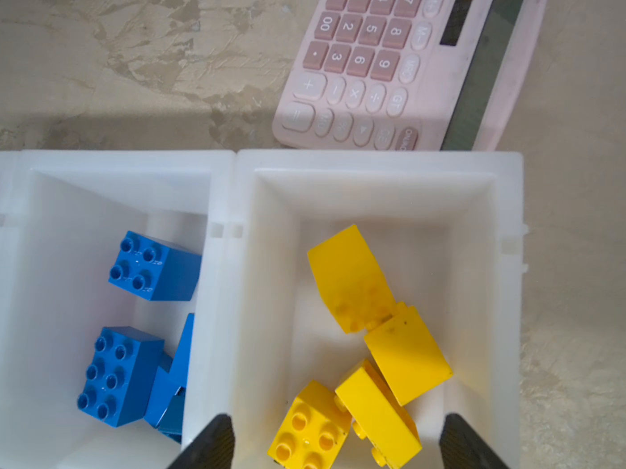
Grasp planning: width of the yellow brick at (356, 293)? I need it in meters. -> roughly 0.035 meters
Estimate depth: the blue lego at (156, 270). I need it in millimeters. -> roughly 178 millimeters
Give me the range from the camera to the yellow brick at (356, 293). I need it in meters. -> roughly 0.161 meters
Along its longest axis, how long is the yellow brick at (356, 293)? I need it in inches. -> roughly 1.9 inches
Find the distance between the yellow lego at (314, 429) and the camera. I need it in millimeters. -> roughly 154 millimeters
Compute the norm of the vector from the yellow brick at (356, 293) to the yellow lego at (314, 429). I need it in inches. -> roughly 2.7 inches
